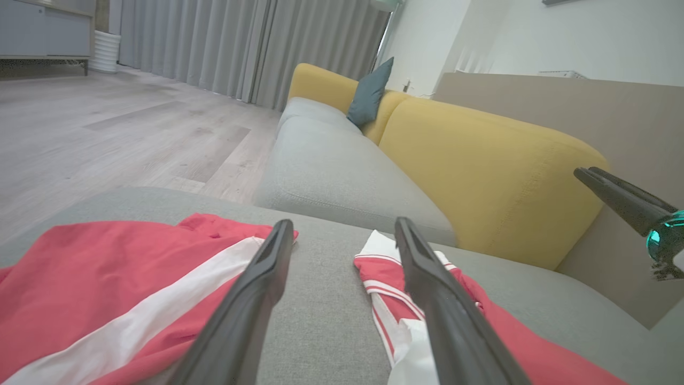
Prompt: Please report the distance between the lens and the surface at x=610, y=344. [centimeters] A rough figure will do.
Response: 39 cm

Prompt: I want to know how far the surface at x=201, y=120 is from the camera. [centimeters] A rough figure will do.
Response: 203 cm

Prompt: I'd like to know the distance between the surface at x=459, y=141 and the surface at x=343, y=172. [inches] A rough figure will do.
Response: 18 in

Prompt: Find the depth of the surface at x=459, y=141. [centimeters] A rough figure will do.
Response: 91 cm

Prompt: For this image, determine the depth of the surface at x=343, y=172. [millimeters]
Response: 774 mm

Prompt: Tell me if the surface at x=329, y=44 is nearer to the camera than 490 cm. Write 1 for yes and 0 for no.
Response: 1

